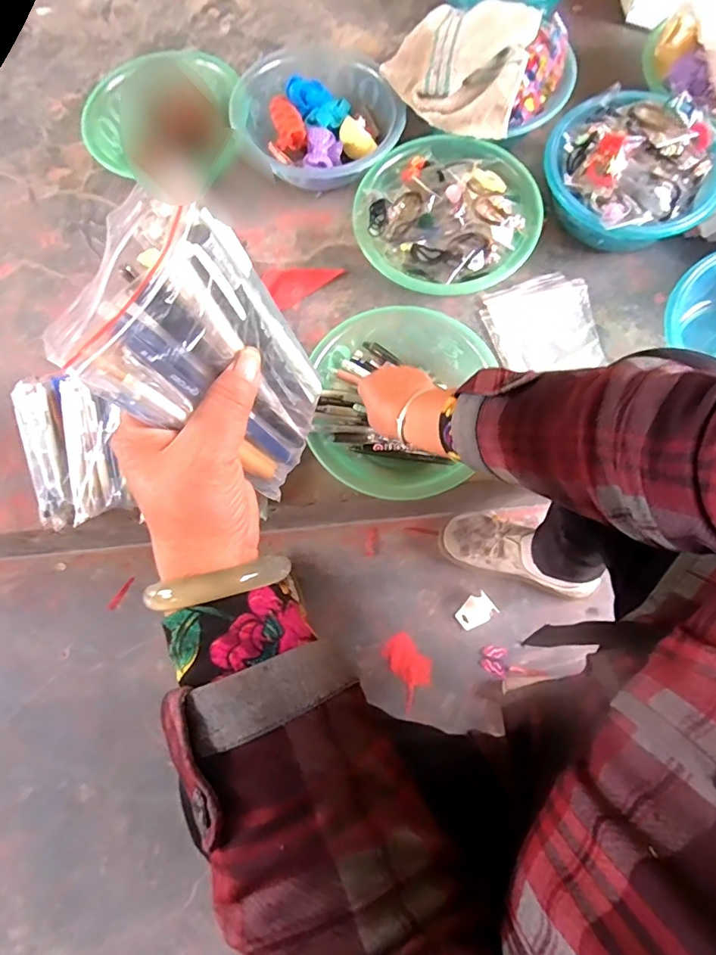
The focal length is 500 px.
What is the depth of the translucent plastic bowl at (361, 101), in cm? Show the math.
Edge pixels: (229, 118), (406, 118)
Physical size ≈ 25.8 cm
Apparent size = 406 - 229 = 177 px
Distance from the camera = focal length · physical size / apparent size = 500 · 25.8 / 177 = 72.9 cm
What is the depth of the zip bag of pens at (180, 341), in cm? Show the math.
Edge pixels: (59, 315), (300, 460)
Physical size ≈ 14.8 cm
Apparent size = √((300 - 59)² + (460 - 315)²) = 281 px
Distance from the camera = focal length · physical size / apparent size = 500 · 14.8 / 281 = 26.3 cm
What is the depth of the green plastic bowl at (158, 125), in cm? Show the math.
Edge pixels: (81, 132), (232, 133)
Physical size ≈ 22.8 cm
Apparent size = √((232 - 81)² + (133 - 132)²) = 151 px
Distance from the camera = focal length · physical size / apparent size = 500 · 22.8 / 151 = 75.5 cm
